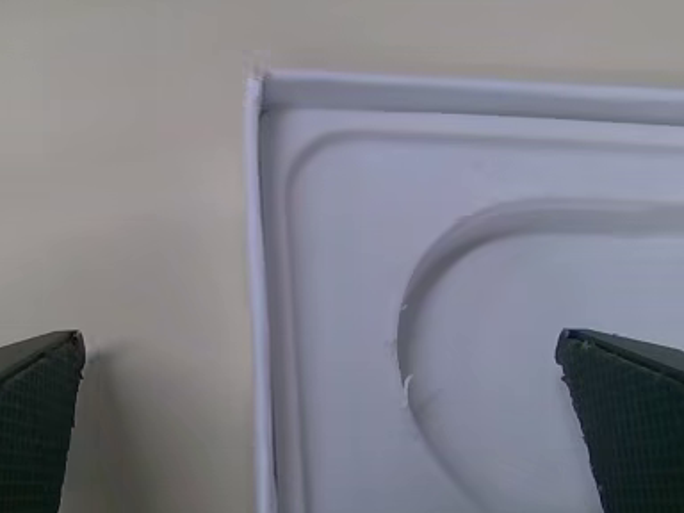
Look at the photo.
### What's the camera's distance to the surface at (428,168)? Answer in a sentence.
The surface at (428,168) sits 12.0 cm from the camera.

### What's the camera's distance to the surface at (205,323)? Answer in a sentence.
The surface at (205,323) sits 10.9 cm from the camera.

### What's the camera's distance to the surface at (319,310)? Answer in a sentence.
The surface at (319,310) sits 10.4 cm from the camera.

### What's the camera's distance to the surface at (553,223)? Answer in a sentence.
The surface at (553,223) sits 12.2 cm from the camera.

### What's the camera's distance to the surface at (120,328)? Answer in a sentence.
The surface at (120,328) sits 10.4 cm from the camera.

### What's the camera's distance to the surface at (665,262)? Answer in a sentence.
The surface at (665,262) sits 12.6 cm from the camera.

